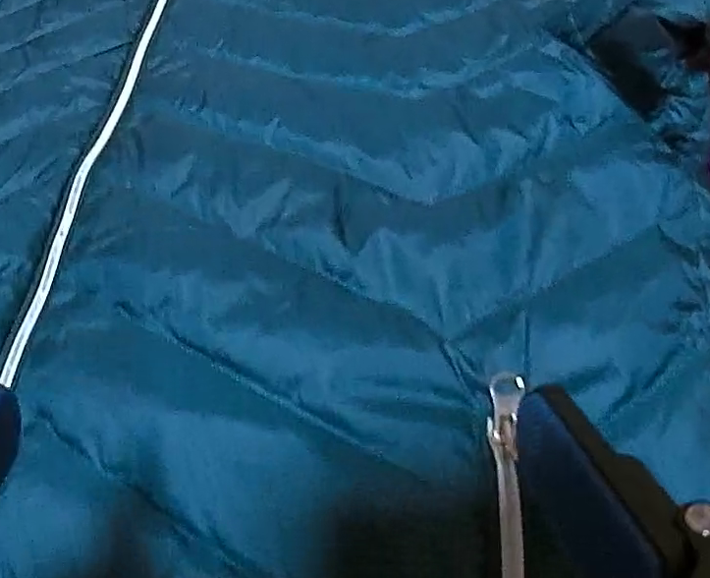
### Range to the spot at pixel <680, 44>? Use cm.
Around 20.3 cm.

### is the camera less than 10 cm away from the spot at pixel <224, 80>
No.

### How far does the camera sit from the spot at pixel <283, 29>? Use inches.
Around 11.8 in.

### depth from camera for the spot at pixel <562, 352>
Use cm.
Around 18.3 cm.

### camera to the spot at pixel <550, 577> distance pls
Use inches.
Around 5.8 in.

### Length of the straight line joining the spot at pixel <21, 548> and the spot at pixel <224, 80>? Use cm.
Around 22.7 cm.

